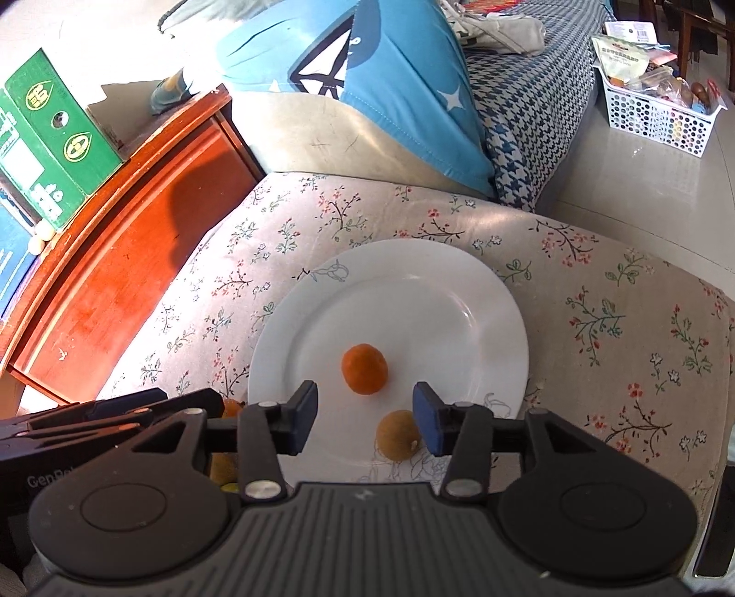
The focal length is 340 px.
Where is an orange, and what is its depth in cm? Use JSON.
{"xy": [364, 368], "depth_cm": 21.2}
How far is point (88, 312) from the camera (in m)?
0.327
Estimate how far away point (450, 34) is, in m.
0.194
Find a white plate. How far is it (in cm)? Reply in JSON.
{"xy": [460, 284], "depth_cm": 23.3}
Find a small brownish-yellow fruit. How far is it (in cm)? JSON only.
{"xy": [398, 434], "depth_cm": 17.9}
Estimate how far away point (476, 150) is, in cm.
26.5
